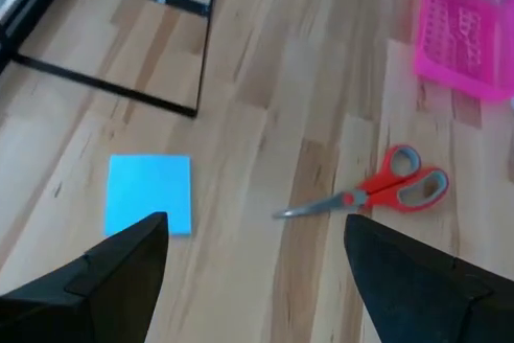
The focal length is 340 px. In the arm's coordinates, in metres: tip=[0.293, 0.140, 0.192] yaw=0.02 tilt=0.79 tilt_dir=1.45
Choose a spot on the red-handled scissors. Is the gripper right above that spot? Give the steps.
Red-handled scissors: pixel (405, 188)
Where the gripper would land: (212, 292)
Gap right in the picture ≈ 0.205 m
Gap up in the picture ≈ 0.106 m
Picture right, in the arm's axes = (cos(yaw), sin(yaw)) = (cos(0.02), sin(0.02)) = (1.000, 0.020)
Picture up, in the arm's axes = (-sin(yaw), cos(yaw)) = (-0.020, 1.000)
Move = gap right · picture right + gap up · picture up = 0.205 · (1.000, 0.020) + 0.106 · (-0.020, 1.000) = (0.203, 0.110) m
New position = tip + move = (0.293, 0.140) + (0.203, 0.110) = (0.496, 0.250) m
Length of the move = √(0.203² + 0.110²) = 0.231 m
Lined up (within 0.02 m)? 0.231 ≥ 0.02, so no
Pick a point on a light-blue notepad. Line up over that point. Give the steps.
Light-blue notepad: pixel (148, 178)
Where the gripper would land: (212, 292)
Gap right in the picture ≈ -0.064 m
Gap up in the picture ≈ 0.102 m
Picture right, in the arm's axes = (cos(yaw), sin(yaw)) = (cos(0.02), sin(0.02)) = (1.000, 0.020)
Picture up, in the arm's axes = (-sin(yaw), cos(yaw)) = (-0.020, 1.000)
Move = gap right · picture right + gap up · picture up = -0.064 · (1.000, 0.020) + 0.102 · (-0.020, 1.000) = (-0.066, 0.101) m
New position = tip + move = (0.293, 0.140) + (-0.066, 0.101) = (0.227, 0.241) m
Length of the move = √((-0.066)² + 0.101²) = 0.121 m
Lined up already (within 0.02 m)? 0.121 ≥ 0.02, so no
